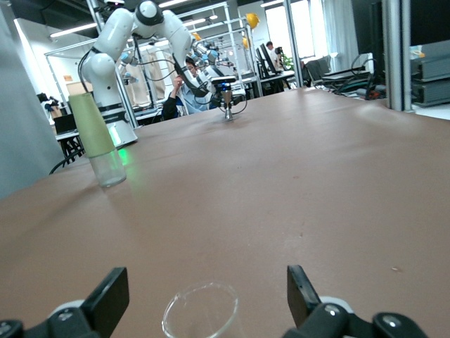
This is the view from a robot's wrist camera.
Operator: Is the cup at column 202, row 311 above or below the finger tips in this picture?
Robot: In the picture, the cup at column 202, row 311 is below the finger tips.
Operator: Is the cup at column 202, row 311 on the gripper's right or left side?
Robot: I'm going with left.
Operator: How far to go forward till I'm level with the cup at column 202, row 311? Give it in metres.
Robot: That'd be 0.078 m.
